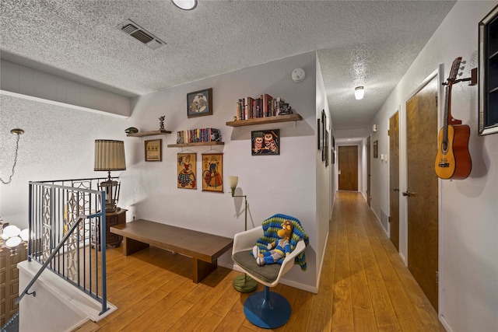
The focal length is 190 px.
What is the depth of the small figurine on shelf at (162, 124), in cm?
296.1
